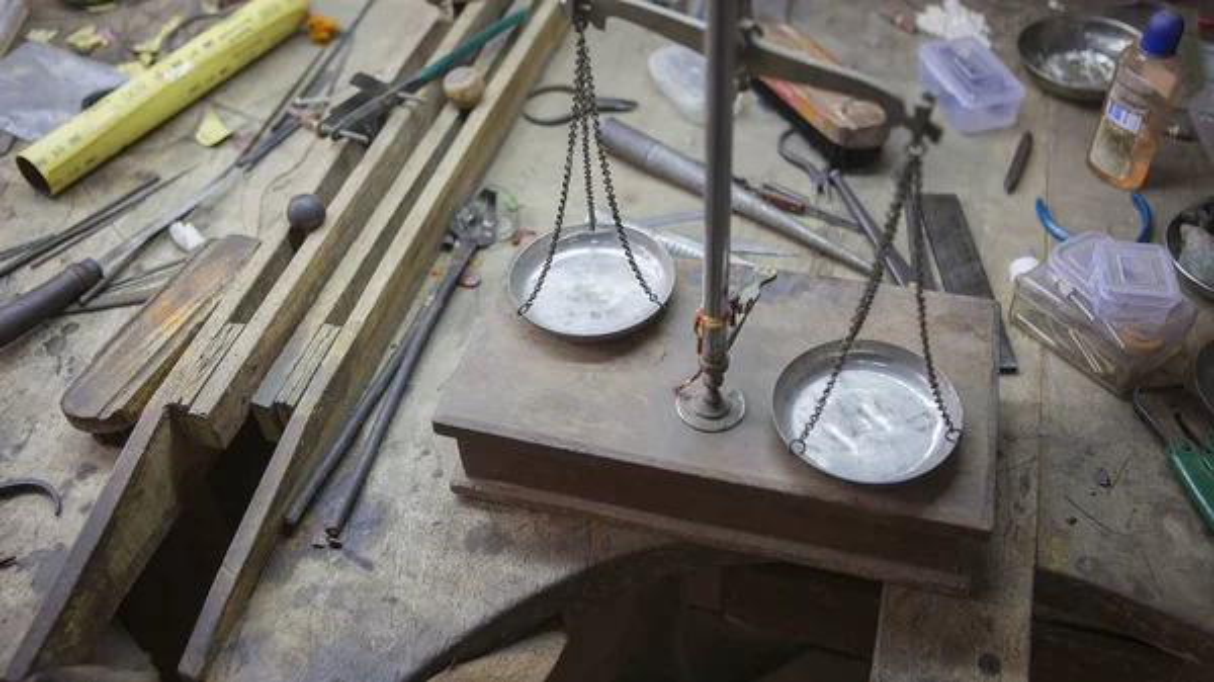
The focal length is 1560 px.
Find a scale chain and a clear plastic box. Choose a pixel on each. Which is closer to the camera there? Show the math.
Scale chain: pixel (871, 290), depth: about 77.4 cm
Clear plastic box: pixel (1095, 332), depth: about 91.9 cm
Depths: 77.4 < 91.9
Closer to the camera: scale chain
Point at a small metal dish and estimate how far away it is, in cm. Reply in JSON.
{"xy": [866, 413], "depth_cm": 84.8}
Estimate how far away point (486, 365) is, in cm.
87.9
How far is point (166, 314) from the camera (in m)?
0.957
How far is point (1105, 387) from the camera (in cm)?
92.6
